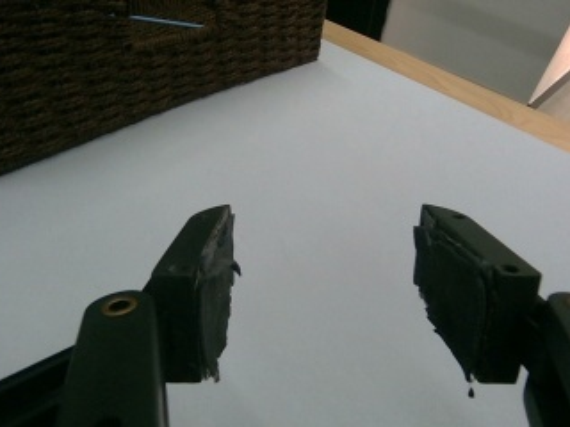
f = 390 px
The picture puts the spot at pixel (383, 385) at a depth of 8.1 inches.
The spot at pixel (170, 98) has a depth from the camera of 14.4 inches.
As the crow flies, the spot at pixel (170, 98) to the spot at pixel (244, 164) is 4.2 inches.
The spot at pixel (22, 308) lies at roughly 9.0 inches from the camera.
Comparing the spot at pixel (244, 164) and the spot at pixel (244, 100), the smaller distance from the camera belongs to the spot at pixel (244, 164).
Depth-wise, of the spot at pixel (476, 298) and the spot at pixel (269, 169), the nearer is the spot at pixel (476, 298).
